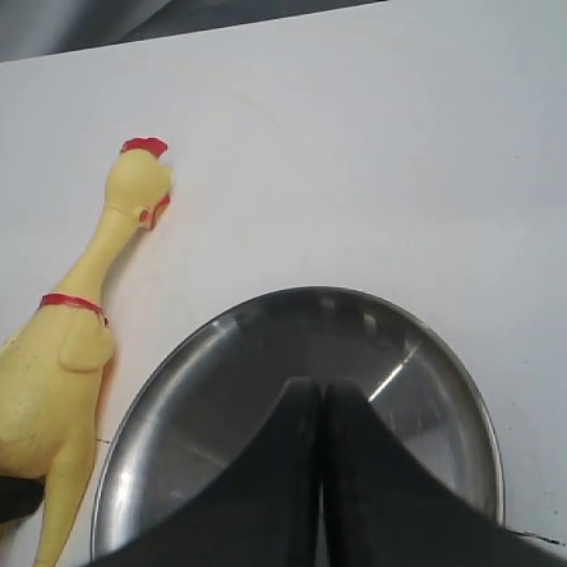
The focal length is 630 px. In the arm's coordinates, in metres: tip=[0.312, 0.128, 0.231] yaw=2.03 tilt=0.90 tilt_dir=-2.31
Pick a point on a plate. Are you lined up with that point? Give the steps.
Plate: pixel (225, 383)
Spot straight below the gripper: (503, 550)
Offset right in the image ≈ -0.176 m
Offset up in the image ≈ 0.108 m
Image right, in the arm's axes = (cos(yaw), sin(yaw)) = (cos(2.03), sin(2.03)) = (-0.443, 0.896)
Image up, in the arm's axes = (-sin(yaw), cos(yaw)) = (-0.896, -0.443)
Move = offset right × image right + offset up × image up = -0.176 × (-0.443, 0.896) + 0.108 × (-0.896, -0.443) = (-0.019, -0.206) m
New position = tip + move = (0.312, 0.128) + (-0.019, -0.206) = (0.293, -0.078) m
Length of the move = √((-0.019)² + (-0.206)²) = 0.207 m
Lined up (within 0.02 m)? 0.207 ≥ 0.02, so no
